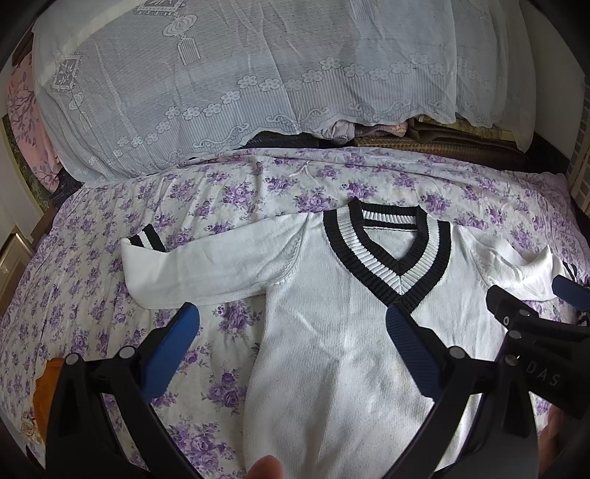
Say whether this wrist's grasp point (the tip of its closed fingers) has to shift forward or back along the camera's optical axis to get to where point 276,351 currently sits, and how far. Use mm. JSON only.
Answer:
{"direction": "forward", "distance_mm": 111}

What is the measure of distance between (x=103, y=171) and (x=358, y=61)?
0.923 m

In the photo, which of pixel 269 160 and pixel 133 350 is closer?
pixel 133 350

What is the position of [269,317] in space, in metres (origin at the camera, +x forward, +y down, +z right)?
(0.268, 0.094, -0.028)

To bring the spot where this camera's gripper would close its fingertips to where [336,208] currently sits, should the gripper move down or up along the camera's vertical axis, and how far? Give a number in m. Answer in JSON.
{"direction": "up", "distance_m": 0.097}

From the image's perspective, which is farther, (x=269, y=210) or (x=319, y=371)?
(x=269, y=210)

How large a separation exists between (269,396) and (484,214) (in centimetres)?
49.9

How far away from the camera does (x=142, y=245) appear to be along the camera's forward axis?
32.9cm

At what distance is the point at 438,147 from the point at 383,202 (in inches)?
13.68

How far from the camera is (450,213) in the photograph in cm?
36.3

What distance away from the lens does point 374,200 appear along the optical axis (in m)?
0.409

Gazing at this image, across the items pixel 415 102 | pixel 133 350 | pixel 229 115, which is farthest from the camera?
pixel 229 115

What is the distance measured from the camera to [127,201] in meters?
0.526

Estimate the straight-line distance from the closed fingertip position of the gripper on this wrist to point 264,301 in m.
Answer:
0.181

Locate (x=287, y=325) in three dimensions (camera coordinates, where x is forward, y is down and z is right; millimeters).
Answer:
(263, 102, -5)

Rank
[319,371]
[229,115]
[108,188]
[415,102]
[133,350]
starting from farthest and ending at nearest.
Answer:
[108,188] > [229,115] > [415,102] > [319,371] > [133,350]

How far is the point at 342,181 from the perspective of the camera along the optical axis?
43.2cm

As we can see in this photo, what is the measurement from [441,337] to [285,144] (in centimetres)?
58.5

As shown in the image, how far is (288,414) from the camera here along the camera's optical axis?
0.629 feet

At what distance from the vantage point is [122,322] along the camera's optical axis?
0.271m

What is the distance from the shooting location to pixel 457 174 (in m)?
0.372

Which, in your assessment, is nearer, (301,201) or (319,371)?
(319,371)

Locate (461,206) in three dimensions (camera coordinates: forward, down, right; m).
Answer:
(0.358, -0.070, 0.339)

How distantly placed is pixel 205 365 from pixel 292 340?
0.388ft

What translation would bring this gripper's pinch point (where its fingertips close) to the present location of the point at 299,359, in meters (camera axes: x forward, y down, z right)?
(0.104, 0.099, 0.009)

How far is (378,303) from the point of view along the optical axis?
10.68 inches

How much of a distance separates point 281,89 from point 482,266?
602mm
